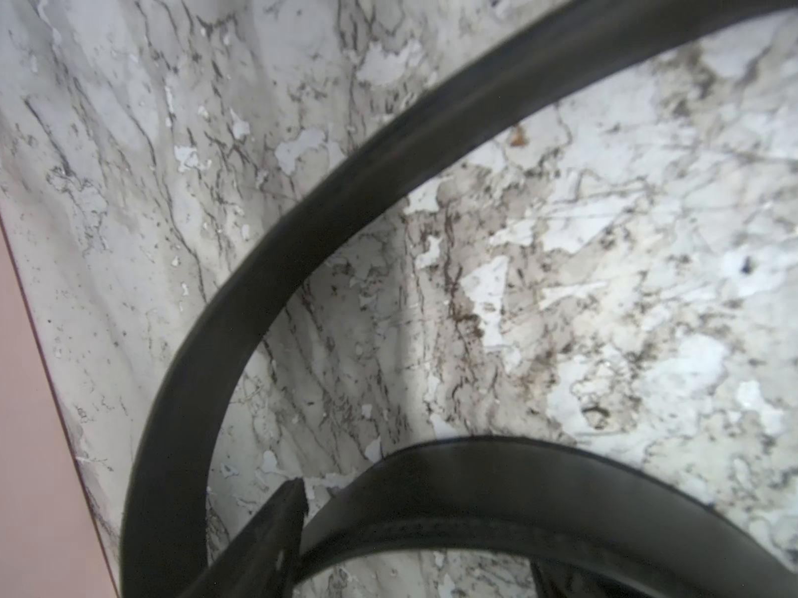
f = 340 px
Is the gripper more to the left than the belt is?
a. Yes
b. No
a. Yes
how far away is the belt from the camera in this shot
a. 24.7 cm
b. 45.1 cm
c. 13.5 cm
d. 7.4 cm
d. 7.4 cm
